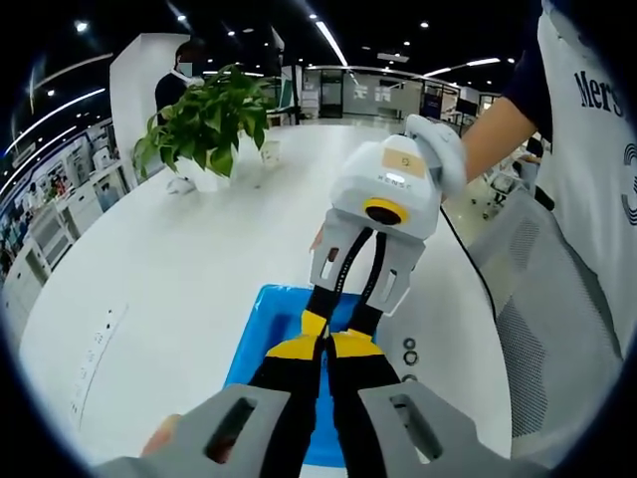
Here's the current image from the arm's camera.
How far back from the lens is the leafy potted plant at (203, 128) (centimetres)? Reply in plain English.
Somewhere near 36.4 cm.
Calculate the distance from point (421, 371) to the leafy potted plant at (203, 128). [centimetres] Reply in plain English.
I get 57.2 cm.
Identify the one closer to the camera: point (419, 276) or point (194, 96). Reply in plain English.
Point (419, 276).
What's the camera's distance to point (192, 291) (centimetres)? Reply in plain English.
26.7 cm.
